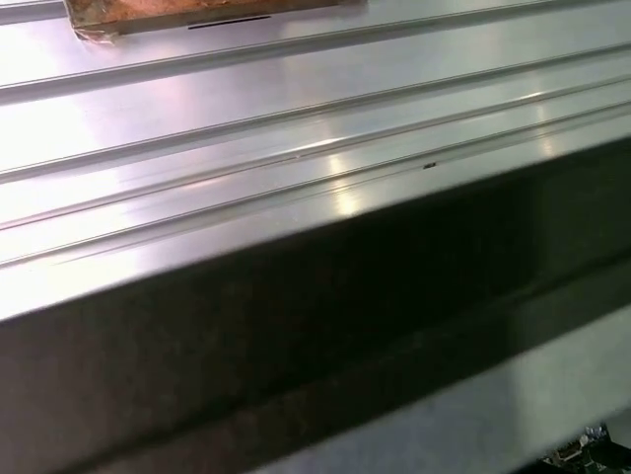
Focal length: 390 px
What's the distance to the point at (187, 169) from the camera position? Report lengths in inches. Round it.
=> 8 inches
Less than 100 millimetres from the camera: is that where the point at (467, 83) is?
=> No
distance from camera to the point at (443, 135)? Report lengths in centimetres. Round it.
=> 23 centimetres
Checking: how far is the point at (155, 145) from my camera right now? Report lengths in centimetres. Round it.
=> 19 centimetres
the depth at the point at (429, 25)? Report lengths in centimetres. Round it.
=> 23 centimetres
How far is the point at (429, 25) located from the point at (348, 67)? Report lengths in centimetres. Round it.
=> 6 centimetres
